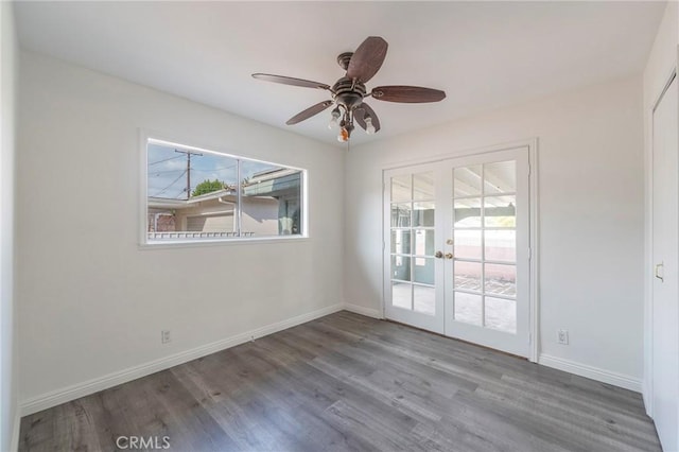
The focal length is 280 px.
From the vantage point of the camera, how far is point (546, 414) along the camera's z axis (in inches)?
77.7

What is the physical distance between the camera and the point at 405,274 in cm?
372

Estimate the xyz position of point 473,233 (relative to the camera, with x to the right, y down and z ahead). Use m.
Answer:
(1.47, 0.09, 3.09)

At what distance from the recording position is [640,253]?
7.30 ft

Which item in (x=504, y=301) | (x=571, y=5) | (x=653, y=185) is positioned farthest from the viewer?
(x=504, y=301)

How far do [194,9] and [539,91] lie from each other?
9.15ft

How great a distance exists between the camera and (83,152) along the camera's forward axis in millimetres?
2189

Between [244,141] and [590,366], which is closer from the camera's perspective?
[590,366]

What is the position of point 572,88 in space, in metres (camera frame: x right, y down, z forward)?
(2.04, -1.20, 2.48)

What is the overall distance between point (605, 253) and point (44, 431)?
4297mm

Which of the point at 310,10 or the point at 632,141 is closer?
the point at 310,10

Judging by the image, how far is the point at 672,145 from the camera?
1.54 metres

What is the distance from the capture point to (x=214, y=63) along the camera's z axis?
214cm

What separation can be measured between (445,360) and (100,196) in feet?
11.0

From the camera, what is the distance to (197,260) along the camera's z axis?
2.82m

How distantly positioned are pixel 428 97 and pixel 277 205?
250cm

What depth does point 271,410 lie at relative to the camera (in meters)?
2.04

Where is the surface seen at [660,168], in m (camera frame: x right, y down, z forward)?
(2.04, -0.37, 1.79)

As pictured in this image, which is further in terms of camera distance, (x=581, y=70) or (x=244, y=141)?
(x=244, y=141)

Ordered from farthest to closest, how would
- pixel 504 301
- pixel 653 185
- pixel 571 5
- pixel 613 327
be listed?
pixel 504 301
pixel 613 327
pixel 653 185
pixel 571 5

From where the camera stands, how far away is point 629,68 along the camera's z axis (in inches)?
84.8

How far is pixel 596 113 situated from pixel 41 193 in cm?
439

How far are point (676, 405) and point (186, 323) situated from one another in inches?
135
